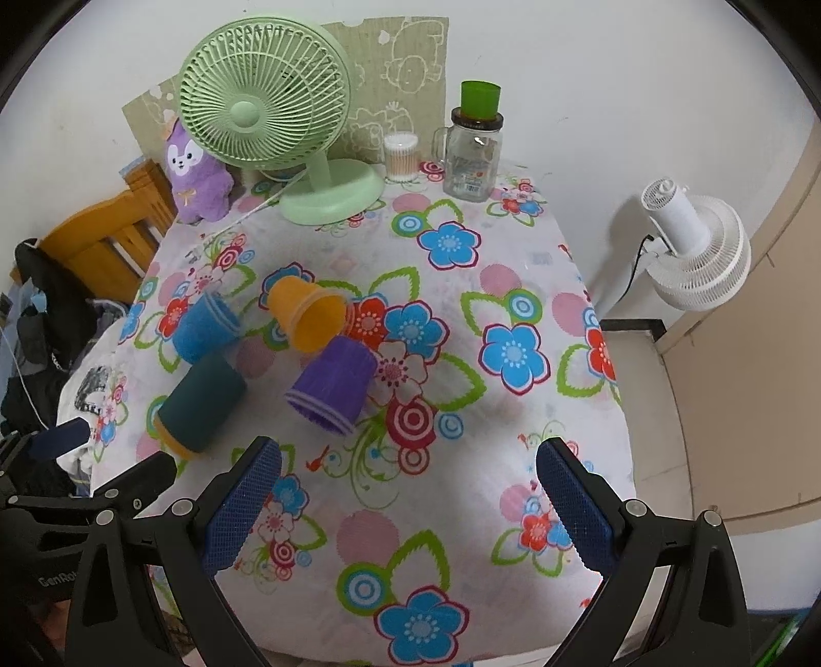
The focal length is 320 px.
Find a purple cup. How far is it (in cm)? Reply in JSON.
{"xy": [329, 392], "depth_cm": 24.8}
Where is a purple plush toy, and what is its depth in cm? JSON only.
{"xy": [200, 179], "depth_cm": 39.2}
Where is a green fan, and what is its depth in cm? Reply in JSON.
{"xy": [277, 121], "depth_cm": 24.5}
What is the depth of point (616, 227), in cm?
64.2
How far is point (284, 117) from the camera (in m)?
0.24
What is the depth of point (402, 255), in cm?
39.8
